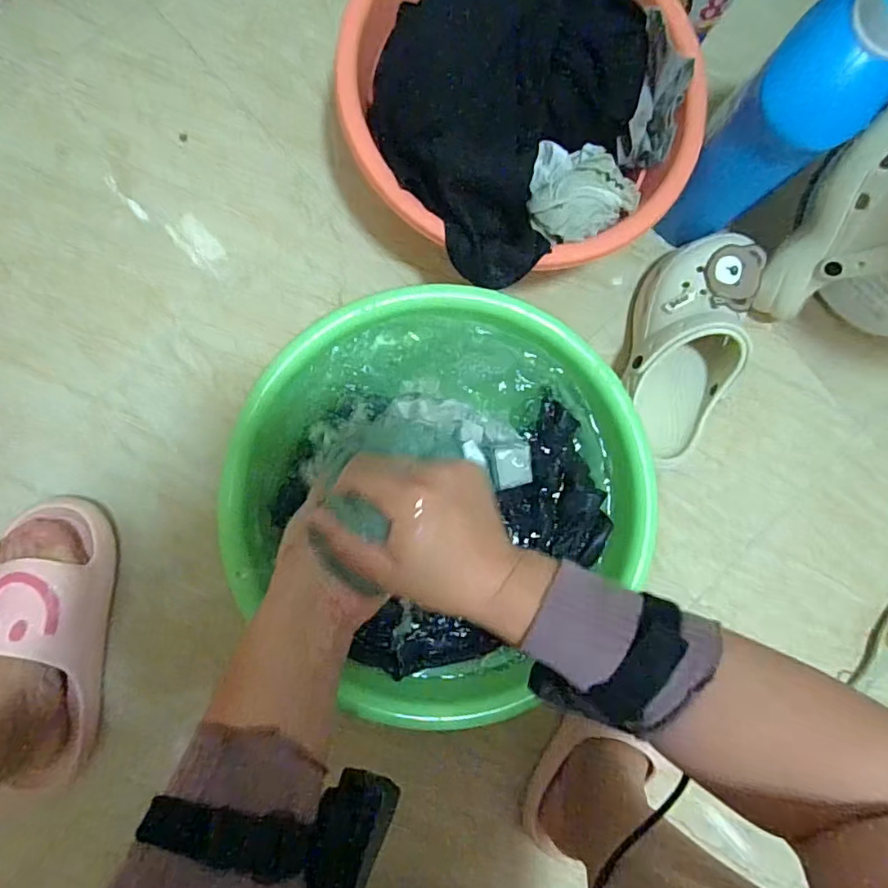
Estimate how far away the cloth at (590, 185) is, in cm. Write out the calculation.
Edge pixels: (530, 192), (640, 192)
Actual size ≈ 10.3 cm
Apparent size = 640 - 530 = 110 px
Focal length ≈ 560 px
Distance from the camera = focal length × actual size / apparent size = 560 × 10.3 / 110 = 52.4 cm
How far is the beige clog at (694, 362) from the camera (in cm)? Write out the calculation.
Edge pixels: (707, 237), (665, 463)
Actual size ≈ 24.5 cm
Apparent size = √((707 - 665)² + (463 - 237)²) = 230 px
Distance from the camera = focal length × actual size / apparent size = 560 × 24.5 / 230 = 59.7 cm
